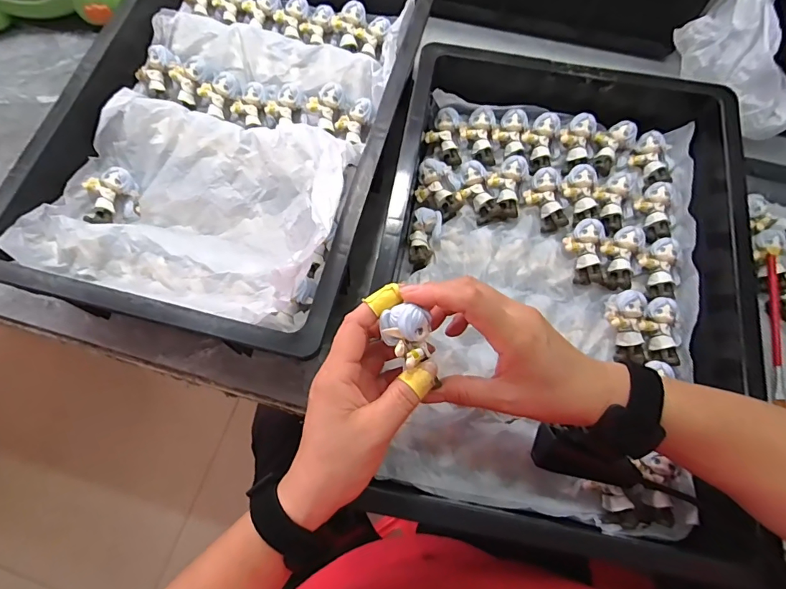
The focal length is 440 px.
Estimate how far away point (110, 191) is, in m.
0.417
